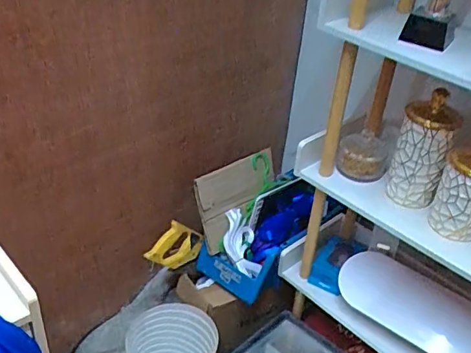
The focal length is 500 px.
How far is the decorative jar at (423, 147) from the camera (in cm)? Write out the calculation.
Edge pixels: (445, 87), (399, 205)
Actual size ≈ 24.4 cm
Size in the image = √((445 - 399)² + (205 - 87)²) = 127 px
Depth = focal length · actual size / size in the image = 500 · 24.4 / 127 = 96.1 cm
